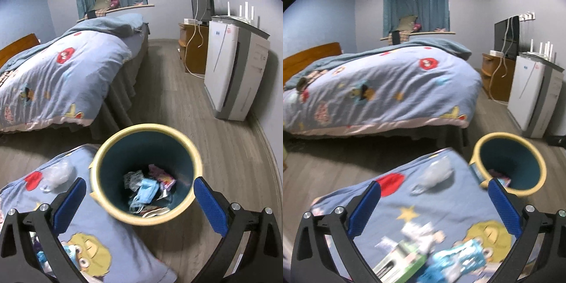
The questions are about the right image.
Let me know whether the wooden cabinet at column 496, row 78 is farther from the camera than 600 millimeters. Yes.
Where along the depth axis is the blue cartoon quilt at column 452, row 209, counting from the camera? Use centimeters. Roughly 28.5 centimeters.
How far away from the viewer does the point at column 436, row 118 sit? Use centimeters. Roughly 41.6 centimeters.
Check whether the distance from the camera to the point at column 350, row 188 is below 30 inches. Yes.
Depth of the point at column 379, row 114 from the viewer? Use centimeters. Roughly 54.2 centimeters.
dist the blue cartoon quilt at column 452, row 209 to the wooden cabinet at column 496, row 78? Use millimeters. Roughly 1347 millimeters.
